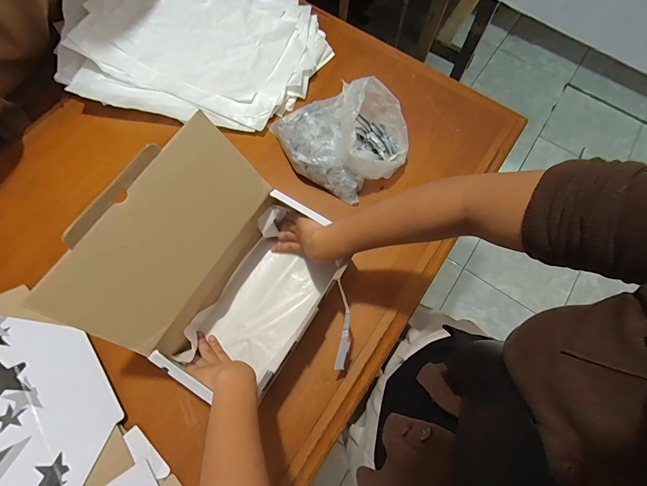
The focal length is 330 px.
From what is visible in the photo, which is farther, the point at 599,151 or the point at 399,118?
the point at 599,151

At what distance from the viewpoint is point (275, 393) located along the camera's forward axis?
1.630ft

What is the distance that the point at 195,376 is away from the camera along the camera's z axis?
40.6cm

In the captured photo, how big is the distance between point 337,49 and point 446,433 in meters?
0.728

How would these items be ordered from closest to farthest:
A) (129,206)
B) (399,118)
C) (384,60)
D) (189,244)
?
(129,206) < (189,244) < (399,118) < (384,60)

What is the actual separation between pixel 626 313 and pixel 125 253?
1.480 ft

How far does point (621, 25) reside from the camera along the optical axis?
0.726 meters

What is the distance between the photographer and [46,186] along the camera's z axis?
591 millimetres

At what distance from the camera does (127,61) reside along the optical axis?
641 millimetres

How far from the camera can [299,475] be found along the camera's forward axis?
464 millimetres

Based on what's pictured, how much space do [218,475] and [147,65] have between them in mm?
705

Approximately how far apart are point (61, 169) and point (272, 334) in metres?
0.490

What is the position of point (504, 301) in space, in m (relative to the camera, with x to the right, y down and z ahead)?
(0.650, 0.209, 1.194)

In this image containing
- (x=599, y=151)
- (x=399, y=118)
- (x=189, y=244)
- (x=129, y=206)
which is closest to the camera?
(x=129, y=206)

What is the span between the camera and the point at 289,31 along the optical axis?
2.183 ft

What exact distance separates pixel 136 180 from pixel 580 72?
1994 mm

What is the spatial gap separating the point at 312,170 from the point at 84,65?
0.478 metres

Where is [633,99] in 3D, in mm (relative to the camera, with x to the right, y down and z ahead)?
(1422, -657, 1523)

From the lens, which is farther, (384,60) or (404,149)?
(384,60)

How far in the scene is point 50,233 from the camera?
568 millimetres

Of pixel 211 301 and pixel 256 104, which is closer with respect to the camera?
pixel 211 301

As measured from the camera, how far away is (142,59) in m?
0.651

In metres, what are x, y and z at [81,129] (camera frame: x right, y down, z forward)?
(-0.453, -0.213, 0.621)
